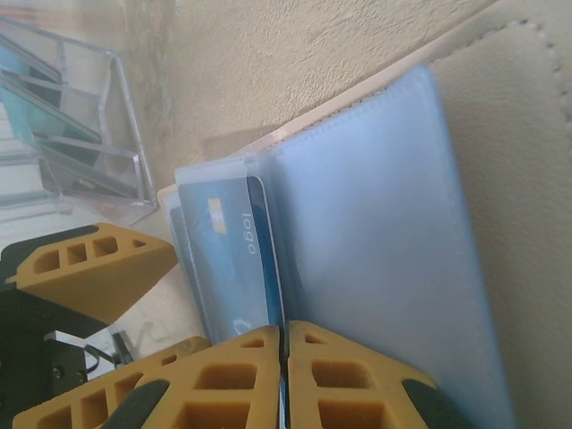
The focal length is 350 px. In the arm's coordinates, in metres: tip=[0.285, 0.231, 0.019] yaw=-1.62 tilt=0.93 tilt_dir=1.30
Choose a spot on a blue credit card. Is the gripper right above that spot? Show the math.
Blue credit card: pixel (234, 259)
Spot straight below the gripper: (315, 325)
Gap right in the image: about -0.020 m
Gap up in the image: about 0.017 m
Image right, in the arm's axes = (cos(yaw), sin(yaw)) = (cos(-1.62), sin(-1.62)) = (-0.049, -0.999)
Image up, in the arm's axes = (-sin(yaw), cos(yaw)) = (0.999, -0.049)
Move = gap right * image right + gap up * image up = -0.020 * (-0.049, -0.999) + 0.017 * (0.999, -0.049) = (0.018, 0.019) m
Goal = tip + move = (0.285, 0.231) + (0.018, 0.019) = (0.303, 0.250) m
Distance to move = sqrt(0.018^2 + 0.019^2) = 0.026 m
Lined up (within 0.02 m)? 0.026 >= 0.02, so no
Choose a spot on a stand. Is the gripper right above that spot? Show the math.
Stand: pixel (71, 133)
Spot straight below the gripper: (315, 325)
Gap right in the image: about -0.160 m
Gap up in the image: about 0.046 m
Image right, in the arm's axes = (cos(yaw), sin(yaw)) = (cos(-1.62), sin(-1.62)) = (-0.049, -0.999)
Image up, in the arm's axes = (-sin(yaw), cos(yaw)) = (0.999, -0.049)
Move = gap right * image right + gap up * image up = -0.160 * (-0.049, -0.999) + 0.046 * (0.999, -0.049) = (0.054, 0.158) m
Goal = tip + move = (0.285, 0.231) + (0.054, 0.158) = (0.339, 0.389) m
Distance to move = sqrt(0.054^2 + 0.158^2) = 0.167 m
Lined up (within 0.02 m)? 0.167 >= 0.02, so no
